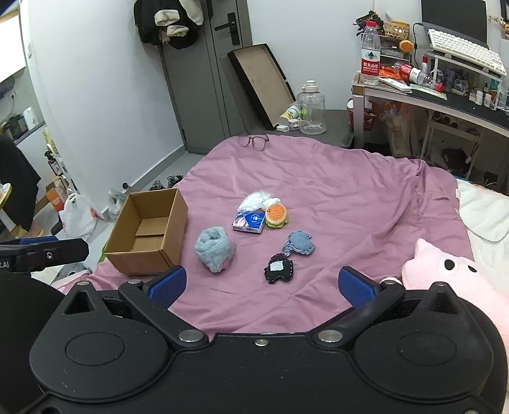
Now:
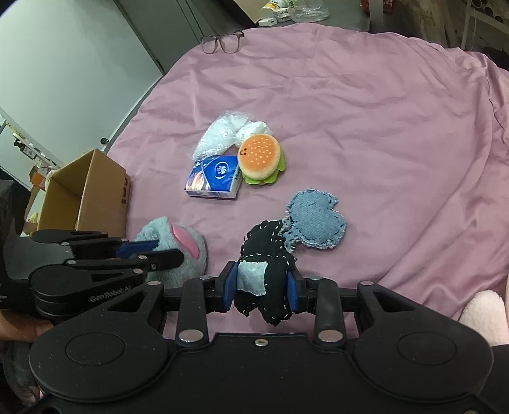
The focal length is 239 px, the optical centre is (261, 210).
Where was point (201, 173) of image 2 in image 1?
[243, 218]
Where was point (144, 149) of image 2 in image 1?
[199, 200]
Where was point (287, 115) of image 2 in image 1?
[291, 197]
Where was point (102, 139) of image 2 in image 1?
[125, 183]
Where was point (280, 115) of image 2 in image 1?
[287, 197]
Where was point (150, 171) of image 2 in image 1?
[204, 213]
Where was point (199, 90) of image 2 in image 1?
[237, 172]
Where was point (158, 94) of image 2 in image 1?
[206, 166]
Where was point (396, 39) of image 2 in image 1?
[362, 155]
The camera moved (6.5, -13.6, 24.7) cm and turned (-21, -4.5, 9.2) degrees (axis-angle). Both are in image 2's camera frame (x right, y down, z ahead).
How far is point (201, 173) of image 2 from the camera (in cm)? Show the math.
Same point in image 1: (243, 218)
Lens distortion: small
Without the rotation = (243, 218) rotated by (21, 4.5, -9.2) degrees = (256, 129)
Parallax in x = 256 - 201 = 55 px
Pixels from centre = 256 - 261 = -5 px
Depth = (focal length · move right - pixels from centre · move ahead) / parallax = (239 · 6.5 - (-5) · 24.7) / 55 = (1553.5 - (-123.5)) / 55 = 1677 / 55 = 30.5 cm
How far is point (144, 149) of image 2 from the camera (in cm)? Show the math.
Same point in image 1: (199, 200)
Lens distortion: too large to triangulate
Estimated depth ≈ 39.8 cm
